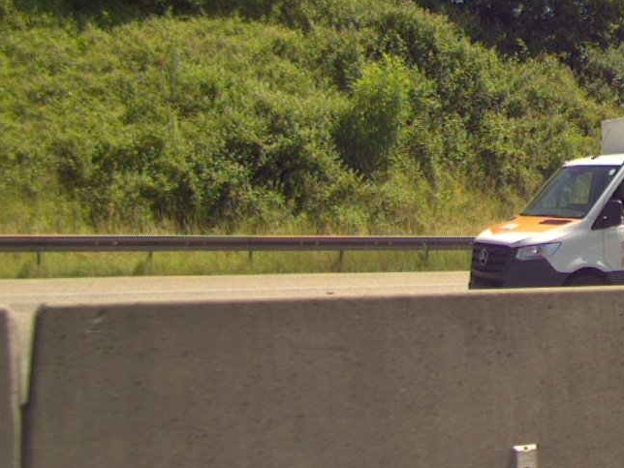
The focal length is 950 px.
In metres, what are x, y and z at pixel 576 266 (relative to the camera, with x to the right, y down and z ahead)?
(3.31, 0.42, 11.76)

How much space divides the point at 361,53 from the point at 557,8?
10.3 m

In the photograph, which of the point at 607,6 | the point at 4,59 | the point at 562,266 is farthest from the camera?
the point at 607,6

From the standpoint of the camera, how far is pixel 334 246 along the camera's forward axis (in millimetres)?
21579

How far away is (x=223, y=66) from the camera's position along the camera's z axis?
1114 inches

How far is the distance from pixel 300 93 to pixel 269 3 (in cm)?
728

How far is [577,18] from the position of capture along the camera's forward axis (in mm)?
37189

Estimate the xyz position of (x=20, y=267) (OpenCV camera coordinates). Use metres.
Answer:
(-5.23, 0.59, 19.76)

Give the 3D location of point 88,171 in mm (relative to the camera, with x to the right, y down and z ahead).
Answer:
(-5092, -1453, 24578)

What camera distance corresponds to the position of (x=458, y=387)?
369 centimetres

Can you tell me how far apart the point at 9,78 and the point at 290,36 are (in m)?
8.08

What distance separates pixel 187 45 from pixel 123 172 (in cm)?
699

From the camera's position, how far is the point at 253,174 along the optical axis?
25755 millimetres

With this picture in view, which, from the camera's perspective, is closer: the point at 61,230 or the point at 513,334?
the point at 513,334

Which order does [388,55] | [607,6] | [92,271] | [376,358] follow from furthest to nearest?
[607,6] > [388,55] > [92,271] > [376,358]

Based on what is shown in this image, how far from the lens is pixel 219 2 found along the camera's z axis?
35.4m

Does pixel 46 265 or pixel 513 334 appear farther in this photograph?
pixel 46 265

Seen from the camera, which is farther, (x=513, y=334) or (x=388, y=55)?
(x=388, y=55)

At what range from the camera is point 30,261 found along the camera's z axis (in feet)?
64.9

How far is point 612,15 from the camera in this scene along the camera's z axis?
3638 cm

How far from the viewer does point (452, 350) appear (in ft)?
12.2

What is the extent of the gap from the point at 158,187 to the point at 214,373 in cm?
2094

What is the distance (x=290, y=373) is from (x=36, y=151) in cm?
2239
